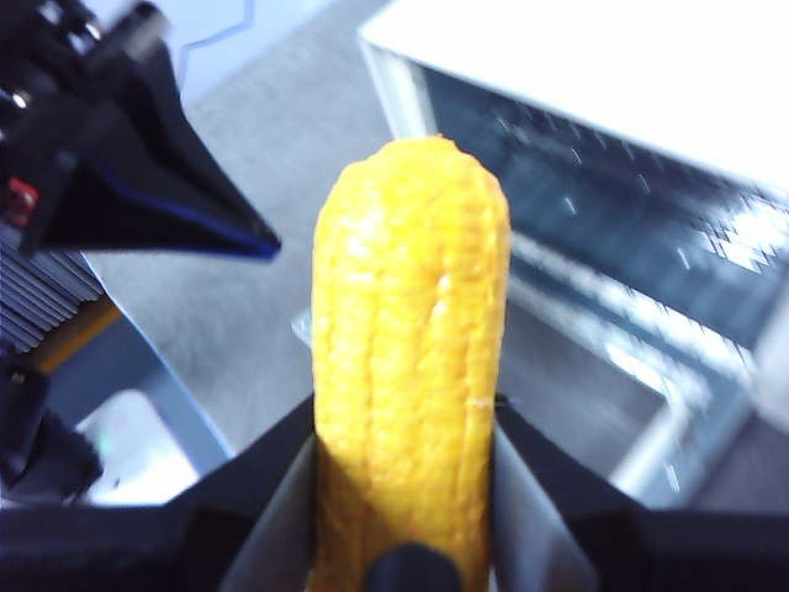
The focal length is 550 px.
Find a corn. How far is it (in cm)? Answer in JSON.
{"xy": [411, 370], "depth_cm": 10.0}
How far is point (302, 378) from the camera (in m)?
0.47
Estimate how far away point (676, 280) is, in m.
0.44
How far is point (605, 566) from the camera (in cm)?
7.6
